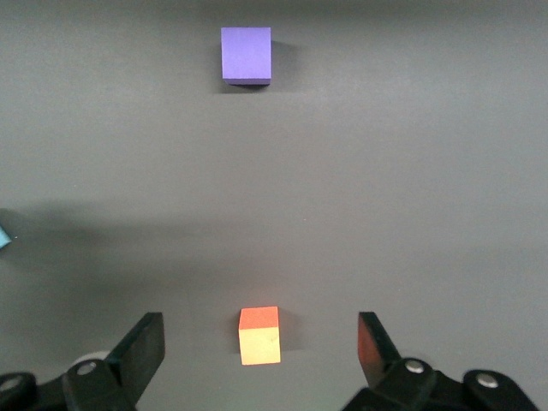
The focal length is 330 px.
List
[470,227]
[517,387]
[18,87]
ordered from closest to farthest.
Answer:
[517,387] < [18,87] < [470,227]

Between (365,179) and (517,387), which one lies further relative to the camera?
(365,179)

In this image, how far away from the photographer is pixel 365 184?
513 millimetres

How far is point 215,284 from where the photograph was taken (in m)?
0.543

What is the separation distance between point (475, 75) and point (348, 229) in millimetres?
292

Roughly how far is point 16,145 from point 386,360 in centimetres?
57.9

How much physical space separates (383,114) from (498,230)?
0.275m

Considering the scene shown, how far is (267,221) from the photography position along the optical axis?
20.53 inches

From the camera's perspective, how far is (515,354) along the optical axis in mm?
591

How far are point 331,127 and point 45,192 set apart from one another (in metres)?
0.444

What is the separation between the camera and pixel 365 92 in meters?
0.483

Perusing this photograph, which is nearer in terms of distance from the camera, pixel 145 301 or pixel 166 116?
pixel 166 116

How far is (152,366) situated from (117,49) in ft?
1.522

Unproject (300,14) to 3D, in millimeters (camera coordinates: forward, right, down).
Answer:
(457, 33, -267)

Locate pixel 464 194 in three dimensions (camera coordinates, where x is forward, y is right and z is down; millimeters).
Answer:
(522, 298, -19)

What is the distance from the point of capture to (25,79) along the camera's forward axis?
0.464 m

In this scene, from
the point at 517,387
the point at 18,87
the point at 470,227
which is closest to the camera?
the point at 517,387

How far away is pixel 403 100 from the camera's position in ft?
1.597

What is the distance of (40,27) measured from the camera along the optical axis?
0.451 metres

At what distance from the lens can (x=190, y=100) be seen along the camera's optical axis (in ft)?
1.567

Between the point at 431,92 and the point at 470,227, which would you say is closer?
the point at 431,92

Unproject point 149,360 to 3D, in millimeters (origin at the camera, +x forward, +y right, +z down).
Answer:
(137, -53, 64)

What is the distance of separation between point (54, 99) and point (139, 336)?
1.575 ft
